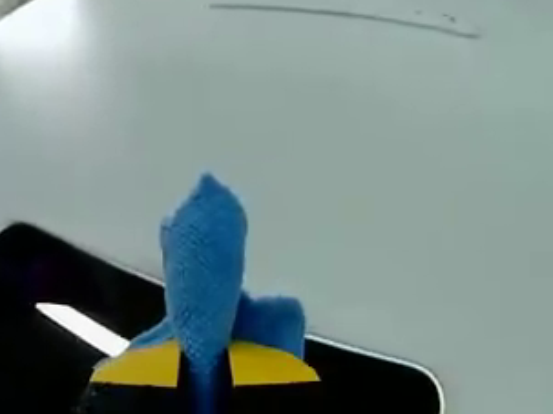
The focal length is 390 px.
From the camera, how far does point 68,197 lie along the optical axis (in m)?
0.198

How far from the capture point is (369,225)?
0.588 ft

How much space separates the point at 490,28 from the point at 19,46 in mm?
566

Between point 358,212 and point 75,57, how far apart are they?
322 millimetres

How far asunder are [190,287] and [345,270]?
0.257 feet

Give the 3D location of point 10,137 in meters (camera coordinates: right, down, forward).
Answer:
(-0.205, -0.052, 0.244)

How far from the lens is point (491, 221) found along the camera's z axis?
0.576ft

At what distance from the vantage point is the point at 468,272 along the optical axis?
15.9cm

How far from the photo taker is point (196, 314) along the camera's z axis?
104mm

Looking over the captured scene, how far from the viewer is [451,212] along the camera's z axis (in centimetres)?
18.1

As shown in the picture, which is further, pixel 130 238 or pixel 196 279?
pixel 130 238

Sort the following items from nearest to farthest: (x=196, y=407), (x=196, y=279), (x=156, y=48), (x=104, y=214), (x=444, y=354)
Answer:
(x=196, y=407), (x=196, y=279), (x=444, y=354), (x=104, y=214), (x=156, y=48)

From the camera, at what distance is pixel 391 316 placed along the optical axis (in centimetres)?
14.9

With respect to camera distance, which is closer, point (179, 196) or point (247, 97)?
point (179, 196)

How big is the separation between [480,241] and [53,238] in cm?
21.3

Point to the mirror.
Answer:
(35,354)

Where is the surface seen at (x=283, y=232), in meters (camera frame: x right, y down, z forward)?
(0.004, 0.012, 0.179)

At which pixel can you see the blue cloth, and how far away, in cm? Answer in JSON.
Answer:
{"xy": [208, 272], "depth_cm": 11.1}

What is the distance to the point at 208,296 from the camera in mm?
108
